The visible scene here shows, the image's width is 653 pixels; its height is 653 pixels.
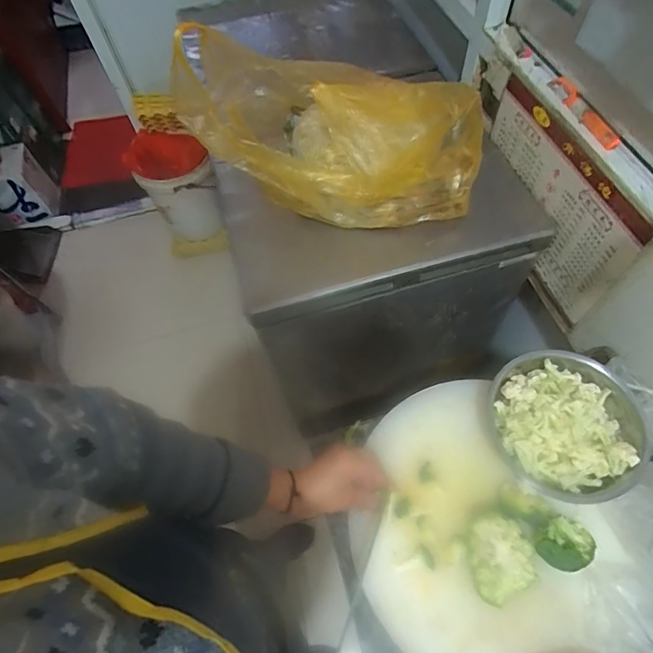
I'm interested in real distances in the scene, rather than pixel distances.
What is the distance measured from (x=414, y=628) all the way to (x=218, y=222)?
159.8 centimetres

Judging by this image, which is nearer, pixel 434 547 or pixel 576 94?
pixel 434 547

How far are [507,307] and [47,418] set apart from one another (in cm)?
95.3

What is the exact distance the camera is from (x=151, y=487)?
41.2 centimetres

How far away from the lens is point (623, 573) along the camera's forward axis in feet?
1.669

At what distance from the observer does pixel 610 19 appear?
0.657 meters

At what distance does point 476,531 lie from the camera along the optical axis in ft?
1.668

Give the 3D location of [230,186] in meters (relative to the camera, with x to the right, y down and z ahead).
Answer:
(-0.187, -0.274, 0.836)

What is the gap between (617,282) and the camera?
689 mm

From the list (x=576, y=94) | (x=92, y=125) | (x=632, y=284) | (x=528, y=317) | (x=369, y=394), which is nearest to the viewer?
(x=632, y=284)

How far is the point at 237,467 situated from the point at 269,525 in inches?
38.42

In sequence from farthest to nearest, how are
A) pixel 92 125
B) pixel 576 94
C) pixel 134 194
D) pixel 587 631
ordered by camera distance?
pixel 92 125 → pixel 134 194 → pixel 576 94 → pixel 587 631

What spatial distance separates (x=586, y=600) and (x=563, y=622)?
38mm

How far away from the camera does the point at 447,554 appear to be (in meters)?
0.511

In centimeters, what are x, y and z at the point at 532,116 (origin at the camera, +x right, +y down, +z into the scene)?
(38.2, -38.9, 78.8)

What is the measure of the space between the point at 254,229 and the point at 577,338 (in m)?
0.654

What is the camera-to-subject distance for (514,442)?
533mm

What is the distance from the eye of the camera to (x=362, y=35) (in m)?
1.128

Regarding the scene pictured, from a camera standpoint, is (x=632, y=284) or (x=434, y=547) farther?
(x=632, y=284)

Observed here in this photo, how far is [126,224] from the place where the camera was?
1.944 m

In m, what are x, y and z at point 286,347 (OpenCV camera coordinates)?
(-0.078, 0.041, 0.829)

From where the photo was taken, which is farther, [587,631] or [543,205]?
[543,205]

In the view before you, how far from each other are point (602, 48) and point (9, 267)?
2.002 m
